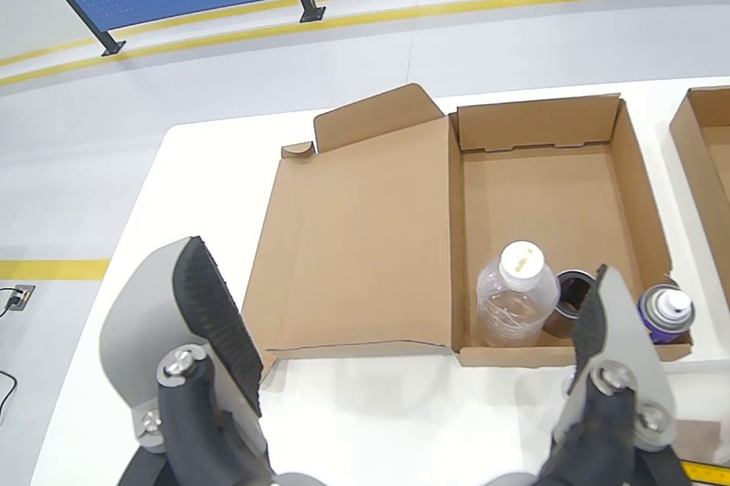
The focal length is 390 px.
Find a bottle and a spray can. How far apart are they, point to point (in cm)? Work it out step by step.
Bottle: at (519, 290), depth ≈ 28.1 cm
Spray can: at (666, 307), depth ≈ 31.5 cm
Gap in the image plane ≈ 13.4 cm
Depth gap = 31.5 - 28.1 = 3.4 cm
Total distance = √(gap in the image plane² + depth gap²) = √(13.4² + 3.4²) = 13.8 cm
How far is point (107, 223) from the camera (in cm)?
168.3
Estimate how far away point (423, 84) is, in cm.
183.1
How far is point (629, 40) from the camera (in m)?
1.75
